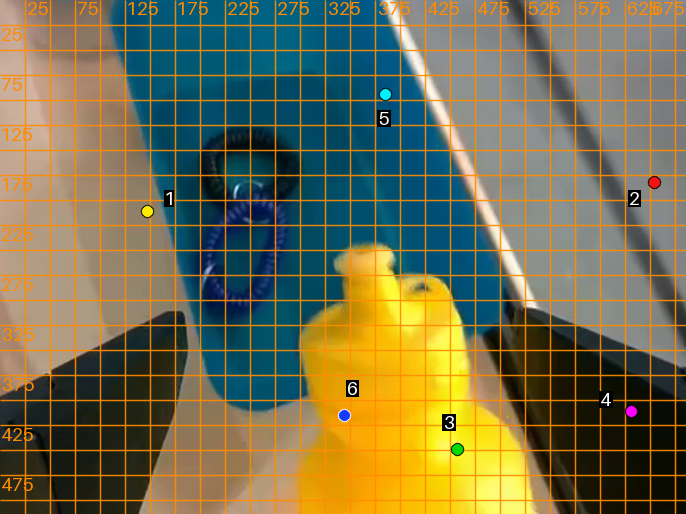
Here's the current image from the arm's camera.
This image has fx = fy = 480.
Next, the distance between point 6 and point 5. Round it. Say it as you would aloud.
Seven inches
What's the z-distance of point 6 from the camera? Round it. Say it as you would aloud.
Five inches
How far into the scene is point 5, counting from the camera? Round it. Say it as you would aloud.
Ten inches
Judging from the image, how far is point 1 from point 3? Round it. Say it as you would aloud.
Seven inches
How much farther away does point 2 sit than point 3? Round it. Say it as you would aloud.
Forty-nine inches
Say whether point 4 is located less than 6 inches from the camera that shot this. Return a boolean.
True
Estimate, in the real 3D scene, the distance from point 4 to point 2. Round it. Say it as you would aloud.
Sixty-two inches
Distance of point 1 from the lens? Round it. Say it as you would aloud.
Nine inches
